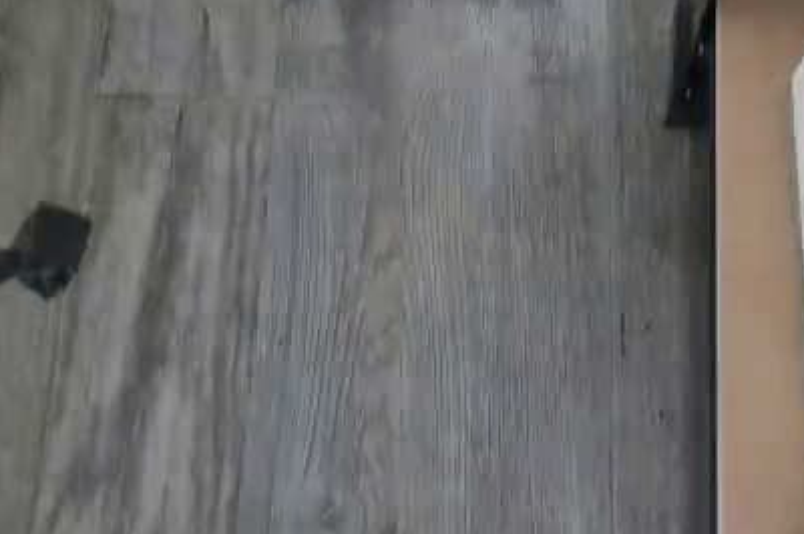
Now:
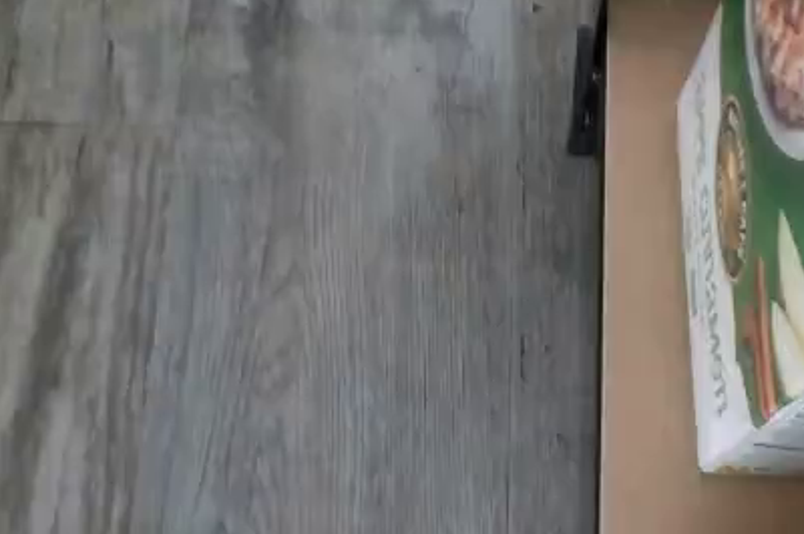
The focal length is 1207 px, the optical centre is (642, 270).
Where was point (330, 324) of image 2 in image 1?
[431, 299]
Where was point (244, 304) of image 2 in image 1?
[345, 279]
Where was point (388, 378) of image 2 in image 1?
[490, 354]
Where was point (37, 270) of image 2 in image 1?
[139, 244]
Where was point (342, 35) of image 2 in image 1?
[437, 5]
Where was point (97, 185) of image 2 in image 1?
[197, 159]
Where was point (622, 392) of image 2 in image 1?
[738, 373]
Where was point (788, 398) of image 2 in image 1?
out of view
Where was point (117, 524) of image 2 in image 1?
[226, 499]
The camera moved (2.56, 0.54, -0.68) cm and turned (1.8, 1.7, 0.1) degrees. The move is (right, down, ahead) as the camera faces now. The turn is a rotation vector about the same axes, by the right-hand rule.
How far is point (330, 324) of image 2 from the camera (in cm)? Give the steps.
Match in image 1: (431, 299)
Lens distortion: small
Without the rotation = (431, 299) rotated by (-1.8, -1.7, -0.1) degrees = (394, 338)
Shift in x = 394 - 330 = 64 px
Pixels from centre = 394 - 642 = -248 px
Depth = (focal length * move right - pixels from centre * move ahead) / shift = (1207 * 2.56 - (-248) * (-0.68)) / 64 = (3089.92 - 168.64) / 64 = 2921.28 / 64 = 45.6 cm
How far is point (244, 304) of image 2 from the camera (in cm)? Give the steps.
Match in image 1: (345, 279)
Lens distortion: small
Without the rotation = (345, 279) rotated by (-1.8, -1.7, -0.1) degrees = (307, 318)
Shift in x = 307 - 244 = 63 px
Pixels from centre = 307 - 642 = -335 px
Depth = (focal length * move right - pixels from centre * move ahead) / shift = (1207 * 2.56 - (-335) * (-0.68)) / 63 = (3089.92 - 227.8) / 63 = 2862.12 / 63 = 45.4 cm
